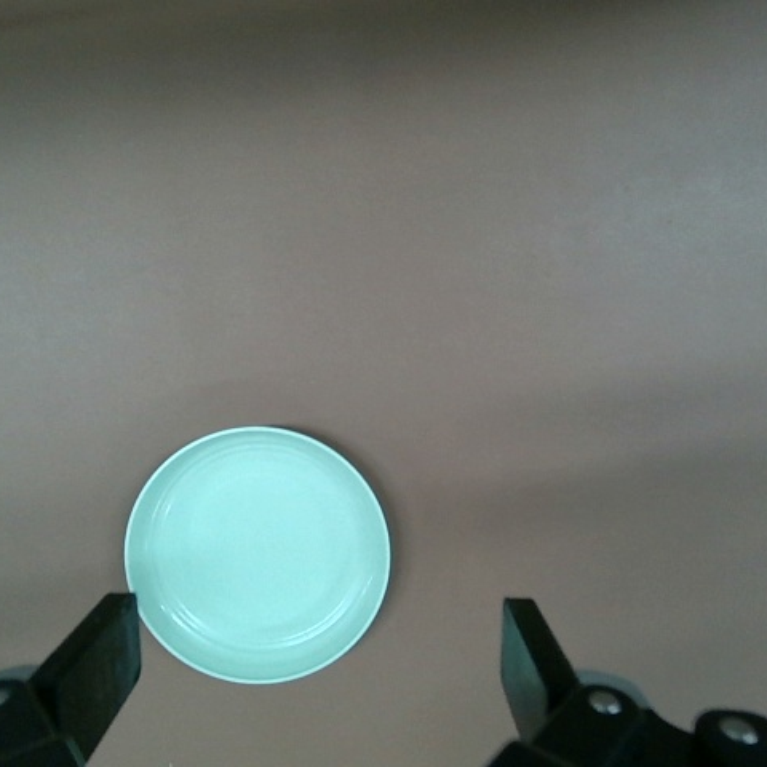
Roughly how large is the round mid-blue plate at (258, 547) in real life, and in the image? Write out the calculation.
Real span ≈ 19.8 cm
Edge pixels: (125, 555), (389, 555)
Span in the image = 389 − 125 = 264 px
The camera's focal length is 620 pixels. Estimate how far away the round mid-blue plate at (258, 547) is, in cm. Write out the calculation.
Depth = focal length × real span ÷ span in the image = 620 × 19.8 ÷ 264 = 46.5 cm
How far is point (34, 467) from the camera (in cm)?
48.0
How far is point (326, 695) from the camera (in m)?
0.50
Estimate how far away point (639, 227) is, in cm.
47.4
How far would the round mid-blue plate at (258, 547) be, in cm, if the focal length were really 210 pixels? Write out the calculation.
Depth = focal length × real span ÷ span in the image = 210 × 19.8 ÷ 264 = 15.8 cm
